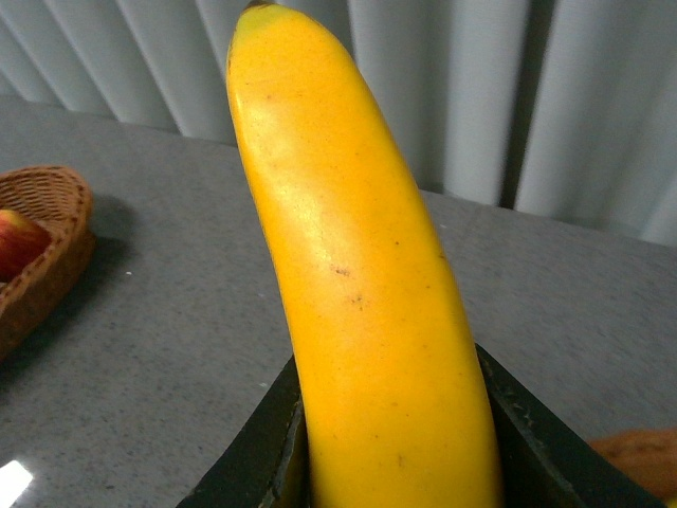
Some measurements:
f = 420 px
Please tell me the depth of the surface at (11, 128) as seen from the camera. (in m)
0.785 metres
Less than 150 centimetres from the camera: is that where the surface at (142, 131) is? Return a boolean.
true
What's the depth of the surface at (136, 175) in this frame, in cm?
60.4 centimetres
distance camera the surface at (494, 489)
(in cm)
6.8 centimetres
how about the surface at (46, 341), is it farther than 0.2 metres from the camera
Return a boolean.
true
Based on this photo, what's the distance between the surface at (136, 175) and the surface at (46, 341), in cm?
27.4 centimetres
